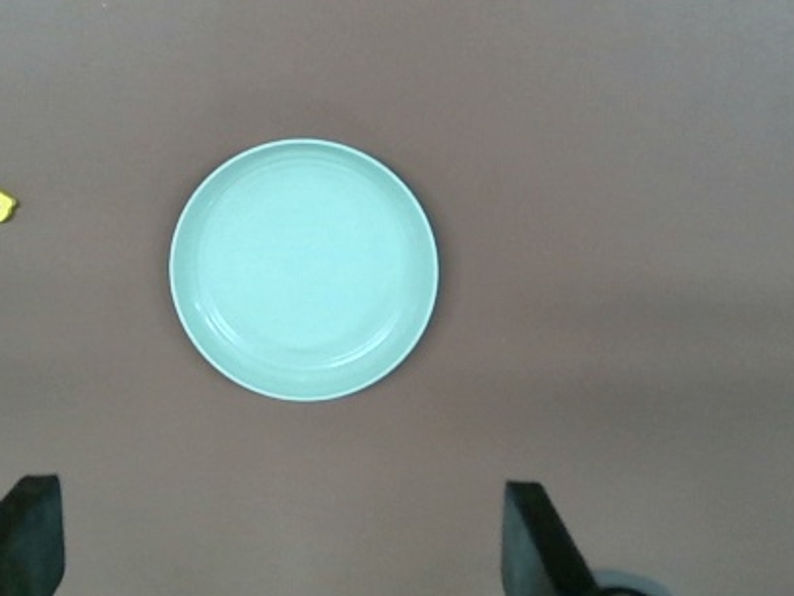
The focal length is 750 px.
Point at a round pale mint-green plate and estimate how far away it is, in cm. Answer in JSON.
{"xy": [301, 251], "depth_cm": 57.1}
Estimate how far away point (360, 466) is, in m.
0.605
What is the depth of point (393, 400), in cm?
59.5
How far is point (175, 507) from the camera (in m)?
0.617
